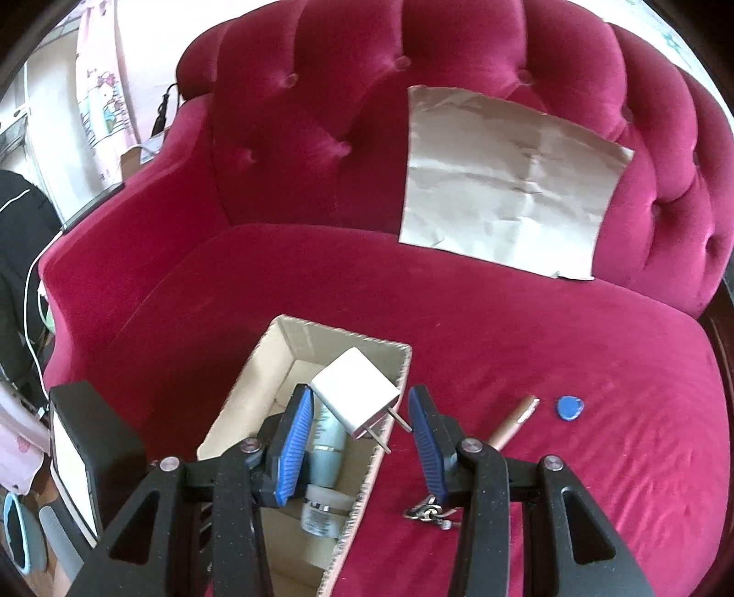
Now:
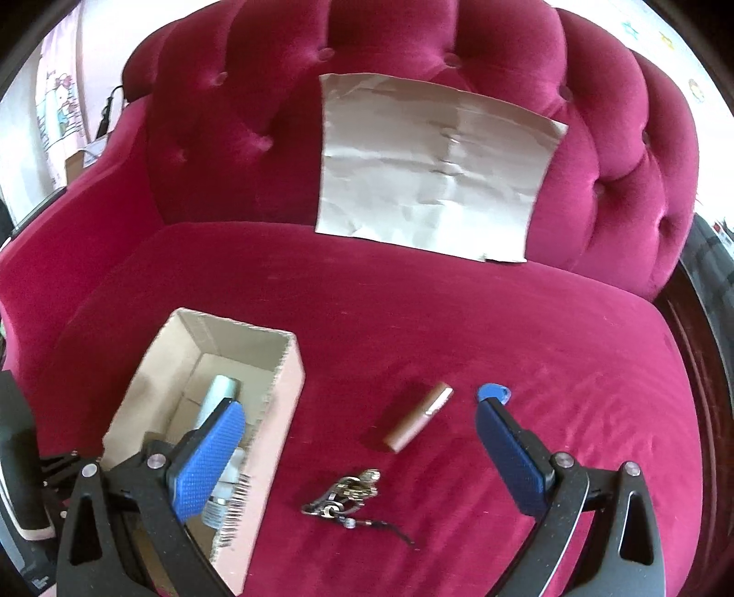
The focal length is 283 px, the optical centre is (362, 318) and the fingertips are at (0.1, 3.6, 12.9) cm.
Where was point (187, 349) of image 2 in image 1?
[283, 356]
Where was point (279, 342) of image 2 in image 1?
[395, 354]
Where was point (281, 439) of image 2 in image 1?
[383, 446]
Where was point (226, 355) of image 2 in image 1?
[323, 362]
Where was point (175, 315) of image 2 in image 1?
[275, 323]
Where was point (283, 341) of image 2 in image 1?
[400, 353]
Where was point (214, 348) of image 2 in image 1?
[312, 355]
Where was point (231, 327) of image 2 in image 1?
[341, 337]
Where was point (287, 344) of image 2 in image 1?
[406, 356]
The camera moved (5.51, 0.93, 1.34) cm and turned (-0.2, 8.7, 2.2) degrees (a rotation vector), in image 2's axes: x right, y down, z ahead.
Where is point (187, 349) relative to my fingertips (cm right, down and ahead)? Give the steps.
In image 1: (283, 356)
Lens distortion: too large to triangulate
Estimated depth ≈ 23.5 cm
Right of the camera ≈ -16.9 cm
Down from the camera ≈ 3.0 cm
From the fingertips = (right, down, depth) - fingertips = (-16.9, 3.0, 23.5) - (0.1, 3.6, 12.9) = (-17.0, -0.6, 10.6) cm
Would closing now pinch that exact spot? no
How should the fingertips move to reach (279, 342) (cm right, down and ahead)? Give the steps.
In image 1: (395, 354)
Lens distortion: small
Without the rotation = (395, 354) rotated by (0.2, -8.7, -2.2) degrees = (353, 352)
Shift in x = 353 - 279 = 74 px
Pixels from centre = 353 - 362 = -9 px
Depth = (focal length × move right - pixels from centre × move ahead) / shift = (283 × 5.51 - (-9) × 1.34) / 74 = (1559.33 - (-12.06)) / 74 = 1571.39 / 74 = 21.2 cm
Right of the camera ≈ -6.4 cm
Down from the camera ≈ 1.8 cm
From the fingertips = (right, down, depth) - fingertips = (-6.4, 1.8, 21.2) - (0.1, 3.6, 12.9) = (-6.5, -1.8, 8.3) cm
Would closing now pinch that exact spot? no
